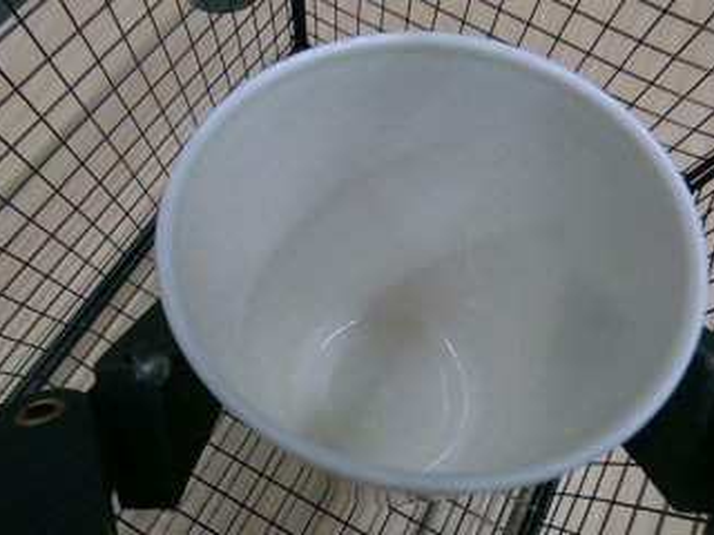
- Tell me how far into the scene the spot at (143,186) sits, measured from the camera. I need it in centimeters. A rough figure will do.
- I'd estimate 24 cm.
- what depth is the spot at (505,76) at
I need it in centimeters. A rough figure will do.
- It's 7 cm away.
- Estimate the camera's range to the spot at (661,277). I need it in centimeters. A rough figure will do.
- Close to 6 cm.
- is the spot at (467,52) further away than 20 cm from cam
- no
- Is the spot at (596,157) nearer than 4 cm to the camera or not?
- no
